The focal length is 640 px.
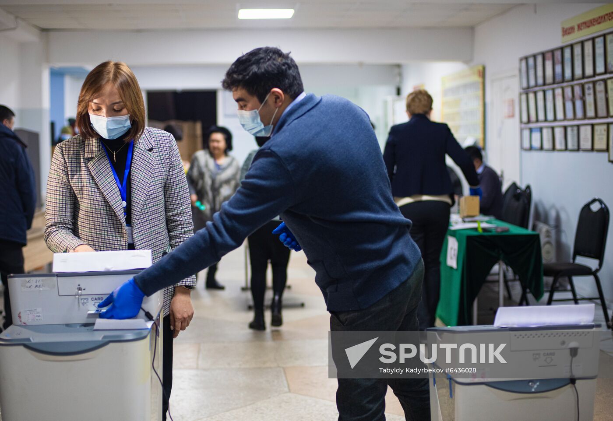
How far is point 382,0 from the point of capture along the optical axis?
201 inches

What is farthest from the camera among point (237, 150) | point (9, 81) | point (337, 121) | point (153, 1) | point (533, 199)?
point (237, 150)

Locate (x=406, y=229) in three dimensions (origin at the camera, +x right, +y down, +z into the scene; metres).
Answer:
(0.29, 0.05, 1.82)

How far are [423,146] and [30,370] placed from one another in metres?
2.96

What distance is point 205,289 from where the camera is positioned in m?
6.16

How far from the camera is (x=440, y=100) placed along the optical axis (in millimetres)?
9719

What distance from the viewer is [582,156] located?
559 centimetres

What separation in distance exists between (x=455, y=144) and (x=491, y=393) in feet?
8.12

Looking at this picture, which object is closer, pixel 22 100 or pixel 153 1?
pixel 153 1

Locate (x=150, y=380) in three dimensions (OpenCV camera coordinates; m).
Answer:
(-0.39, 0.43, 1.60)

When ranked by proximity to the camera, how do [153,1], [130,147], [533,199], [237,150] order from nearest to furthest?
[130,147] < [153,1] < [533,199] < [237,150]

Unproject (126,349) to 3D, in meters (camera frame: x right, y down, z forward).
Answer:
(-0.42, 0.33, 1.49)

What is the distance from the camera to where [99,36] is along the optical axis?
27.2 ft

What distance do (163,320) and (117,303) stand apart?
1.51 feet

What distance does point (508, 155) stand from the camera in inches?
290

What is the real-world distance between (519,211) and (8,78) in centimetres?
625

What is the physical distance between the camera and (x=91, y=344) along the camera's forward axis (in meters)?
1.49

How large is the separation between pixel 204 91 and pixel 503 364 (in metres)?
11.4

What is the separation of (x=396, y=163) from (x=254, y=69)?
255 centimetres

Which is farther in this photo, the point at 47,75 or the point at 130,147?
the point at 47,75

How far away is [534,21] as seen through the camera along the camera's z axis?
6.55 meters

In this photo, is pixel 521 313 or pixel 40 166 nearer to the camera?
pixel 521 313

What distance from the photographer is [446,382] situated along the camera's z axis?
6.07ft
